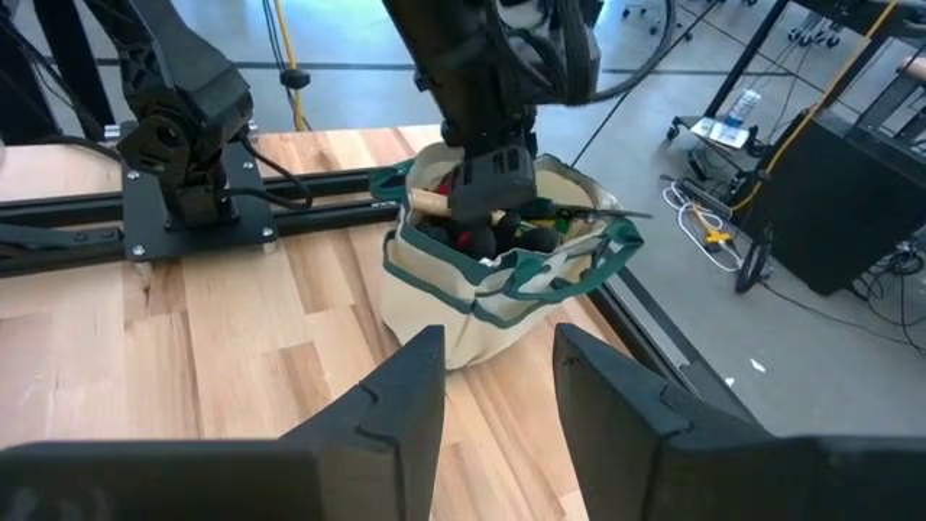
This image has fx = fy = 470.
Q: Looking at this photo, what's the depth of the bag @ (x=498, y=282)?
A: about 32.2 centimetres
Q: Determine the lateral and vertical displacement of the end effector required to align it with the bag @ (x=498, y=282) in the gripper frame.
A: right: 1.5 centimetres, then down: 7.1 centimetres
